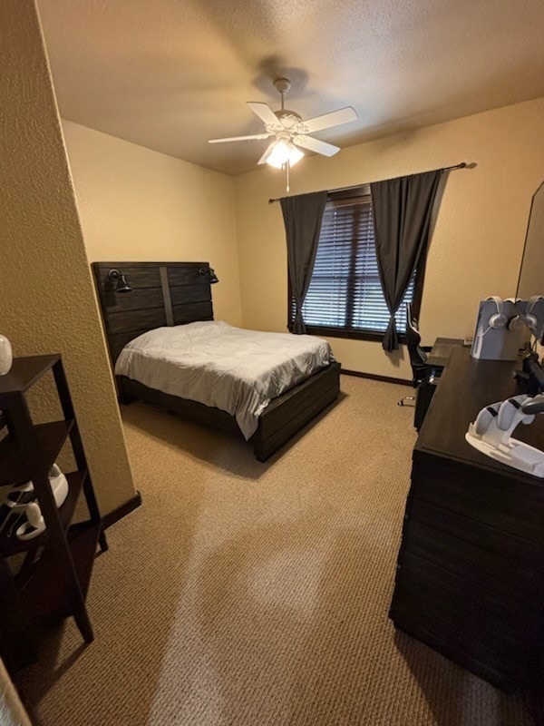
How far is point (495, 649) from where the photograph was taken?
954 millimetres

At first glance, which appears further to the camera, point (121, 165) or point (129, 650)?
point (121, 165)

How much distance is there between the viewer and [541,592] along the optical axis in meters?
0.82

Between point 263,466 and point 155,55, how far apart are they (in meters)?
2.78

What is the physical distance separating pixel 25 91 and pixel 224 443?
225 centimetres

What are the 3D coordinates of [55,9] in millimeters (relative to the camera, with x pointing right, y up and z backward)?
(-1091, 1783, -1476)

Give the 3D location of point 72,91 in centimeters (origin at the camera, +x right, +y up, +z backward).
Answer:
(-146, 198, -213)

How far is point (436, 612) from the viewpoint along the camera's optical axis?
103cm

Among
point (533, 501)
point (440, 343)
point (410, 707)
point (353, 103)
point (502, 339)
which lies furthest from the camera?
point (440, 343)

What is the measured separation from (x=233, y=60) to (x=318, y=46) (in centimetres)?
54

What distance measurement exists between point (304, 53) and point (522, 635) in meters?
2.98

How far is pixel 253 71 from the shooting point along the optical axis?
1.99 meters

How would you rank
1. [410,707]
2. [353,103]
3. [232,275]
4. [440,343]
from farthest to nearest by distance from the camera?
[232,275]
[440,343]
[353,103]
[410,707]

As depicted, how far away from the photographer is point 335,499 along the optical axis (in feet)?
6.09

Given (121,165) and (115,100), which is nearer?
(115,100)

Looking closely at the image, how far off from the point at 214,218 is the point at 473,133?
2.97 metres

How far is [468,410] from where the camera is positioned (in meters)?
1.18

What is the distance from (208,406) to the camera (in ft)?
7.66

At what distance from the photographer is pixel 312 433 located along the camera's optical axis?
2.58 m

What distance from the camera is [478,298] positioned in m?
2.98

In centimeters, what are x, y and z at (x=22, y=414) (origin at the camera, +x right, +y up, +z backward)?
(-76, -16, -88)

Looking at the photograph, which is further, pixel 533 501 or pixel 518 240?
pixel 518 240

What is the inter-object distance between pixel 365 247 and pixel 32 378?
3455mm
